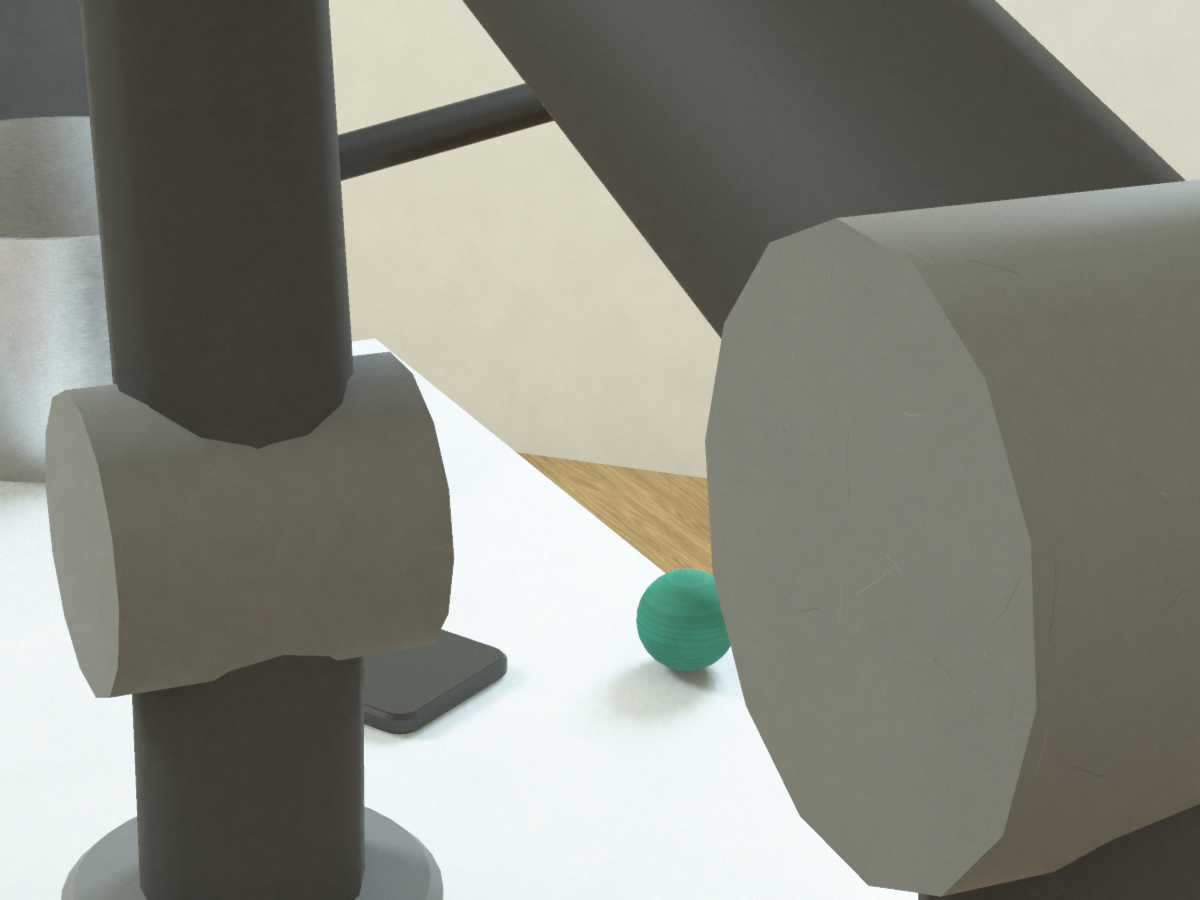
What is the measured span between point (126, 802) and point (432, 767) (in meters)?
0.110

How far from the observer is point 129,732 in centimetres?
97.7

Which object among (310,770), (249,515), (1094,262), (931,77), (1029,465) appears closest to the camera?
(1029,465)

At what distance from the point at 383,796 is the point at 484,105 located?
0.463 m

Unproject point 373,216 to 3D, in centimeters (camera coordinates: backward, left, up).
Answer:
(-351.0, 30.0, 30.9)

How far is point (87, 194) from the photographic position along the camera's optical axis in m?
1.337

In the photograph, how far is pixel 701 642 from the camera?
101.6cm

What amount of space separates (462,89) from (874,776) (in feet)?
10.196

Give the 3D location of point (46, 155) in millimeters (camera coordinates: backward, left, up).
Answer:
(-1327, 277, 147)

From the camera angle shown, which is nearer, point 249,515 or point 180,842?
point 249,515

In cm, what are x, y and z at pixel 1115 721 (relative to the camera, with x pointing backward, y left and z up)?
(-31.8, -6.2, -3.3)

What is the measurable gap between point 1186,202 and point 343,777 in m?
0.482

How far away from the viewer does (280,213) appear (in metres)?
0.729

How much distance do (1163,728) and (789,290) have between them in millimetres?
78

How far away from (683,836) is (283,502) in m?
0.250

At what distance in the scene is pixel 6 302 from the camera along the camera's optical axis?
3.784ft

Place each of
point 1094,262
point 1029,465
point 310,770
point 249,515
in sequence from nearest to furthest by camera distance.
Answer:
1. point 1029,465
2. point 1094,262
3. point 249,515
4. point 310,770

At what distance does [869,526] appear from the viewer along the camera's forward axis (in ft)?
1.127

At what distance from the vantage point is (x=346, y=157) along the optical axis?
127.7 centimetres

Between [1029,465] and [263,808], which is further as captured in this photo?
[263,808]

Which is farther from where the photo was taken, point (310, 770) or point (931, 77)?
point (310, 770)

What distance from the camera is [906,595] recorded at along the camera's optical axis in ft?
1.104

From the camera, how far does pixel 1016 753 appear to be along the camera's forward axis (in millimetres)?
316
